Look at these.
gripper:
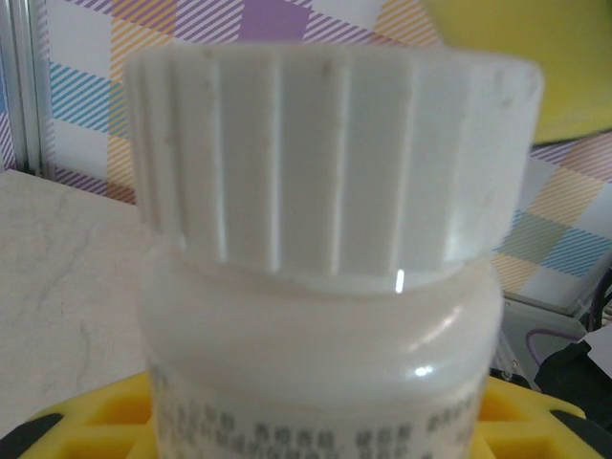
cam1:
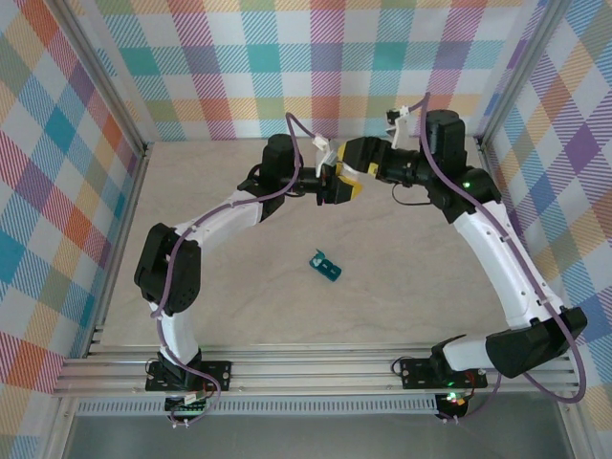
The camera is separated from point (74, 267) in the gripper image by 18.1 inches.
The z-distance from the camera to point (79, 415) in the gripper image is 2.5 inches.
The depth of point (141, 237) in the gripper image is 21.2 inches.
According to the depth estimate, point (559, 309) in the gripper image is 28.0 inches from the camera.
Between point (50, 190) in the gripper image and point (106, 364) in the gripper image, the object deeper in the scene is point (50, 190) in the gripper image.
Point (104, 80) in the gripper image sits 22.2 inches from the camera.
